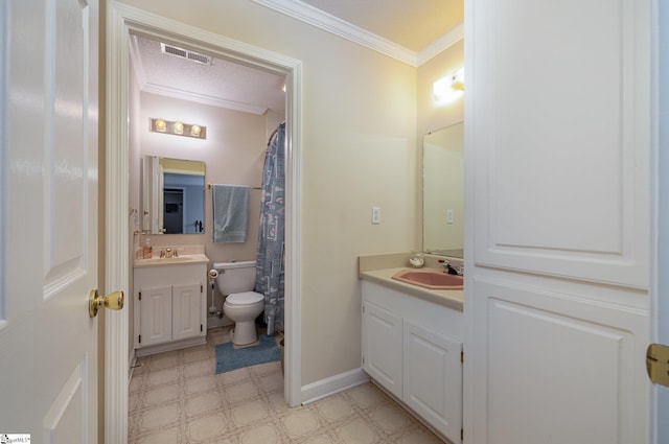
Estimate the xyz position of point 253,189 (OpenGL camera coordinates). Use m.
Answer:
(-1.02, 0.41, -3.30)

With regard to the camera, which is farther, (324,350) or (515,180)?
(324,350)

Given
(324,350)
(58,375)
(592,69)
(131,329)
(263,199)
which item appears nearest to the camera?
(58,375)

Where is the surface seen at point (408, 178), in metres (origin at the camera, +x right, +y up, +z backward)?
(0.62, 0.37, -2.21)

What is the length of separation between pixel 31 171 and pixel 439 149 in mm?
2165

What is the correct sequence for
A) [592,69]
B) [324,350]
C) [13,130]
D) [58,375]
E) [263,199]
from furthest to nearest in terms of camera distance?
[263,199]
[324,350]
[592,69]
[58,375]
[13,130]

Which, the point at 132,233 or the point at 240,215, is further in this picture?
the point at 240,215

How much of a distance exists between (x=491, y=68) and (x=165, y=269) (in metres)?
2.78

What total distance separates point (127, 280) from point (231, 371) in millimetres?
1262

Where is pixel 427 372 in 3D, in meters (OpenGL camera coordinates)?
(0.50, -0.82, -1.43)

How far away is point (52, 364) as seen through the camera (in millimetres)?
458

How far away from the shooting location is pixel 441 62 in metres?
2.01

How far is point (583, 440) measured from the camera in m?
0.79

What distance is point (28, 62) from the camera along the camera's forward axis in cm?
40

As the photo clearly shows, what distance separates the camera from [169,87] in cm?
276

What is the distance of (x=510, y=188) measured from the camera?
3.14ft

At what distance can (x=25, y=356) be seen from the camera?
377mm

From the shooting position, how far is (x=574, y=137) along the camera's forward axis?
0.81 metres

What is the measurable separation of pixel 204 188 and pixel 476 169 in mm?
2844

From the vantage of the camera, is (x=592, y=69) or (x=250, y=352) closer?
(x=592, y=69)

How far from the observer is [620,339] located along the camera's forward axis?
0.72m

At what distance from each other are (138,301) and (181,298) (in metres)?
0.33

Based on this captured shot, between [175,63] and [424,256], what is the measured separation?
275 cm
